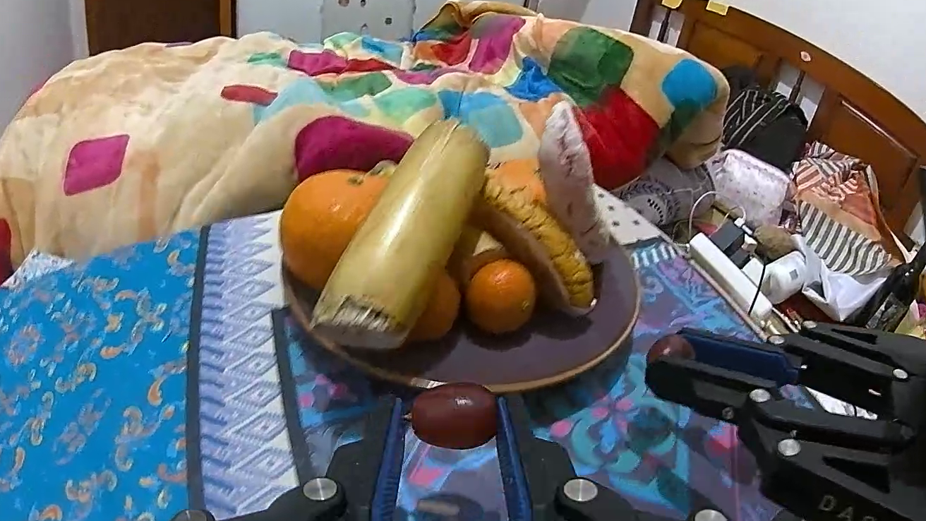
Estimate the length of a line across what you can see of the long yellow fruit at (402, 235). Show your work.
Physical size ≈ 3.4 cm
Edge pixels: (367, 217), (448, 260)
Size in the image = √((448 - 367)² + (260 - 217)²) = 92 px
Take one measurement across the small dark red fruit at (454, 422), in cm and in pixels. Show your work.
Physical size ≈ 1.8 cm
Edge pixels: (454, 384), (454, 448)
Size in the image = 448 - 384 = 64 px
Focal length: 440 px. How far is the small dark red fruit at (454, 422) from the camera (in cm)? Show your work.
Distance from the camera = focal length × physical size / size in the image = 440 × 1.8 / 64 = 12.4 cm
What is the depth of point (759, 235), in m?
0.722
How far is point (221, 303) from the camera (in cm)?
21.0
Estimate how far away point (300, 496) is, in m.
0.073
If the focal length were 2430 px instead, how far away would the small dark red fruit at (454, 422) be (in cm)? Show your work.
Distance from the camera = focal length × physical size / size in the image = 2430 × 1.8 / 64 = 68.3 cm
